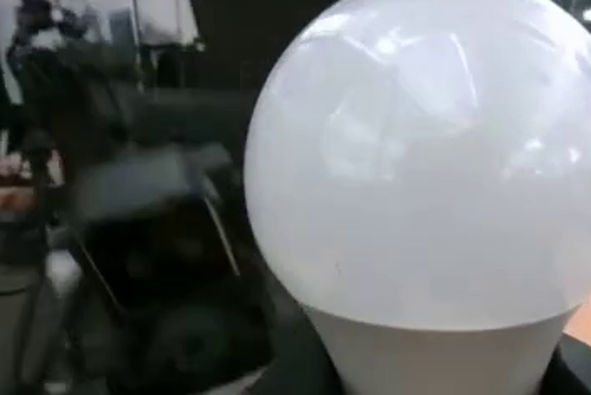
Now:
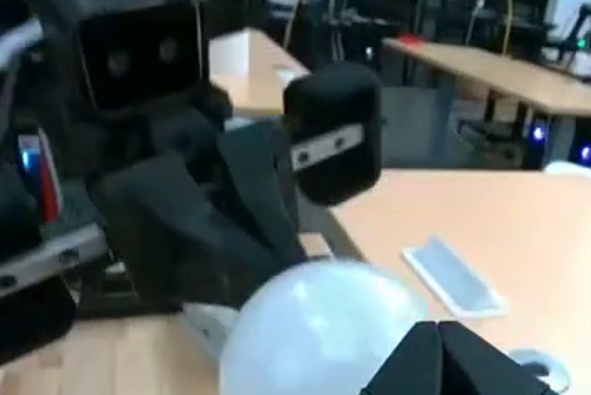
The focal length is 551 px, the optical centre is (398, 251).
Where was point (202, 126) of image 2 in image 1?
moved
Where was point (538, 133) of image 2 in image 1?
out of view
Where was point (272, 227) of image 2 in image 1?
moved
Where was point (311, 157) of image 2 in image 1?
hidden
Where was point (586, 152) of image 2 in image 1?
out of view
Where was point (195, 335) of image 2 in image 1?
out of view
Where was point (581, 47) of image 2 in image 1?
out of view
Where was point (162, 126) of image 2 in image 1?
moved
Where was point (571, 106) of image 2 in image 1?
out of view
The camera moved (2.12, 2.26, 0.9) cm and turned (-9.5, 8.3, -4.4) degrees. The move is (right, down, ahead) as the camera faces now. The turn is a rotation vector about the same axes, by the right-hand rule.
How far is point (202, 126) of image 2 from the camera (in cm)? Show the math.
Same point in image 1: it moved, so can't triangulate
Depth ≈ 20.8 cm
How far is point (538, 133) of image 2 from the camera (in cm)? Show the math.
Same point in image 1: out of view, so can't triangulate
Depth ≈ 339.6 cm
